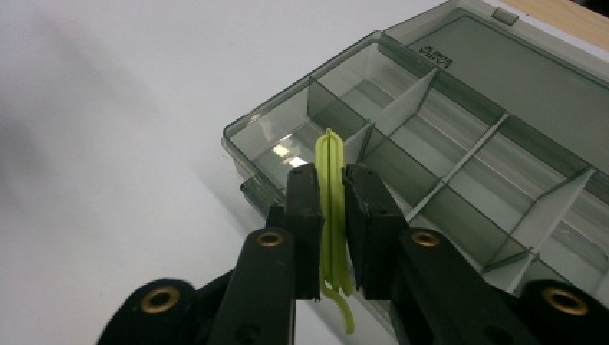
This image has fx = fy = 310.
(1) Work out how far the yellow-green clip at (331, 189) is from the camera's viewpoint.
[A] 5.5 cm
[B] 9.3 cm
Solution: B
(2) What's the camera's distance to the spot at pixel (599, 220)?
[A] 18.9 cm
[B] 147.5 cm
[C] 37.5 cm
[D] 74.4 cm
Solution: A
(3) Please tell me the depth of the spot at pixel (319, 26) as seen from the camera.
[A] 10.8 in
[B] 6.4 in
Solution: A
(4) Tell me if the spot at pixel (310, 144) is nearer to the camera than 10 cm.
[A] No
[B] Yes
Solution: A
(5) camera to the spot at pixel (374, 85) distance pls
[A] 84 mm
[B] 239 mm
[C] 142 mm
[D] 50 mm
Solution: B
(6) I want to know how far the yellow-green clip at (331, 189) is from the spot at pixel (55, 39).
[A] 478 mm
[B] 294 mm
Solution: B
